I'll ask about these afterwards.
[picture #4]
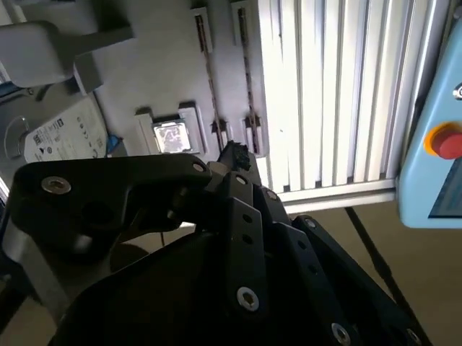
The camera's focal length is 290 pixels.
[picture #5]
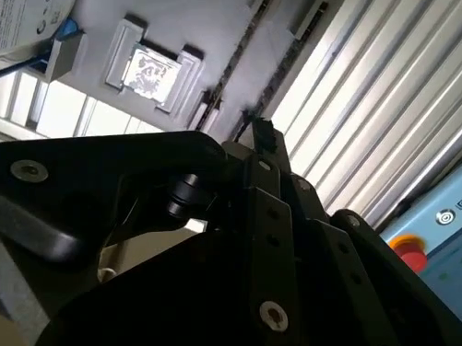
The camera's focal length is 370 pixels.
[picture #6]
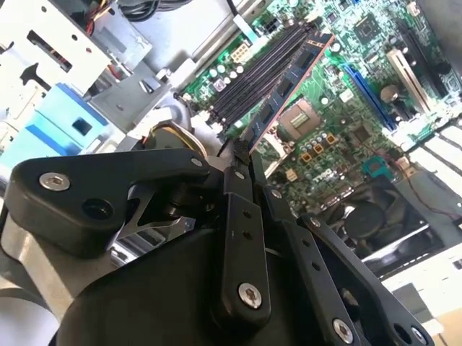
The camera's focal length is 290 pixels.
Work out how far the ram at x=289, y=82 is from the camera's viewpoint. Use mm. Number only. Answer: 165
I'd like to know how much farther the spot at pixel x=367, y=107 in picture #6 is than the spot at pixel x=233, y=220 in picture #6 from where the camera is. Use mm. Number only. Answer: 251
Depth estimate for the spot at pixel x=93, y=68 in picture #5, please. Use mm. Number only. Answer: 290
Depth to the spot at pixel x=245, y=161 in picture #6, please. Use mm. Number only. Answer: 138
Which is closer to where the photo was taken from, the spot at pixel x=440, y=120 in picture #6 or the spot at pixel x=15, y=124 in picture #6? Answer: spot at pixel x=15, y=124 in picture #6
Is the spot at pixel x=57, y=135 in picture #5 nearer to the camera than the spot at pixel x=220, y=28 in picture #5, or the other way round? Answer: spot at pixel x=220, y=28 in picture #5
